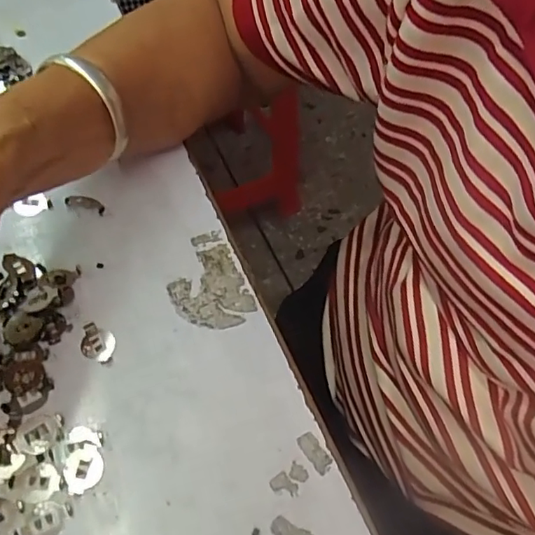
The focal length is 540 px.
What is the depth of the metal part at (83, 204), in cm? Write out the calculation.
Endpoints: (65, 199), (104, 209)
True size ≈ 2.4 cm
Size in the image = √((104 − 65)² + (209 − 199)²) = 40 px
Distance = focal length × true size ÷ size in the image = 540 × 2.4 ÷ 40 = 32.4 cm
